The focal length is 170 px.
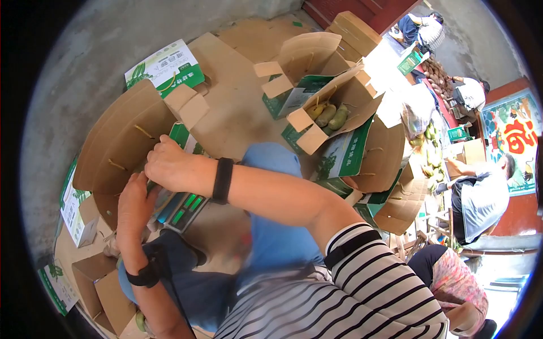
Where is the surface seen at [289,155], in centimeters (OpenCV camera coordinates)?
(0.9, -3.6, 30.5)

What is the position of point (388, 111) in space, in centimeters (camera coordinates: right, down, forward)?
(77.3, -47.9, 105.3)

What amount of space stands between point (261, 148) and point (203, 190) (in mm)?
131

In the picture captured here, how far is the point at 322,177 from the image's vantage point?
2.187 ft

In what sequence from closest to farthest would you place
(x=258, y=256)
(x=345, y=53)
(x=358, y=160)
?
(x=258, y=256), (x=358, y=160), (x=345, y=53)

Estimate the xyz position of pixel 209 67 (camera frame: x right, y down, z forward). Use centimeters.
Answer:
(-40.7, -59.3, 74.7)

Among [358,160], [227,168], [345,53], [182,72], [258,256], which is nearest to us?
[227,168]

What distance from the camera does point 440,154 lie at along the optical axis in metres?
1.098

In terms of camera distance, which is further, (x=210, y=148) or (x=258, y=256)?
(x=210, y=148)

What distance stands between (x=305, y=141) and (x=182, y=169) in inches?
15.37

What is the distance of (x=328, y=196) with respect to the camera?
25.7cm

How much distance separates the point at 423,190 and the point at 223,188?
2.567ft

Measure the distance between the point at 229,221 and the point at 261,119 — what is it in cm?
48.2

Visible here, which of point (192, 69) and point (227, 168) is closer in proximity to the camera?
point (227, 168)

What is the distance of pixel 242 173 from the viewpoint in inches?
8.98

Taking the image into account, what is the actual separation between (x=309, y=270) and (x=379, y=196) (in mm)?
345

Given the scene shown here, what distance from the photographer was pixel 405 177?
0.690m

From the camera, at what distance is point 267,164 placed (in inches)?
10.91

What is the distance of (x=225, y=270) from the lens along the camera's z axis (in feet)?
2.144

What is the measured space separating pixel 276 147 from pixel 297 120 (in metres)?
0.221

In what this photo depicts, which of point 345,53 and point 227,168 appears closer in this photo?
point 227,168

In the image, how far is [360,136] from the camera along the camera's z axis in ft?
1.720

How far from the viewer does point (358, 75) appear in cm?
63.6
